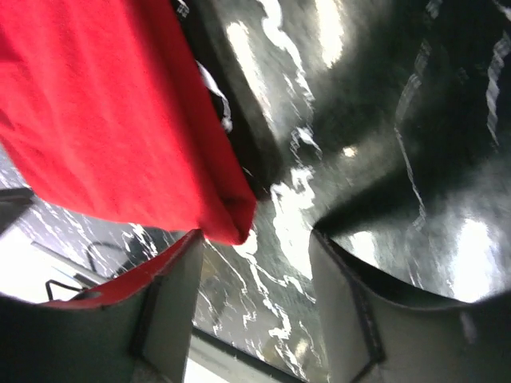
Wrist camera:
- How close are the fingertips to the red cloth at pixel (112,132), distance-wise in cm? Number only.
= 8.7
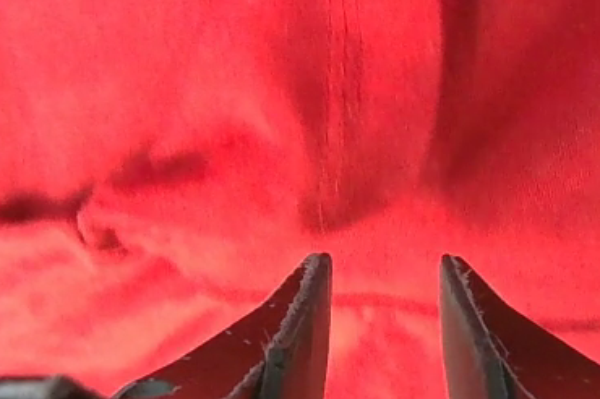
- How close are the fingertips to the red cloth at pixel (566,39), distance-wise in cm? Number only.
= 6.5
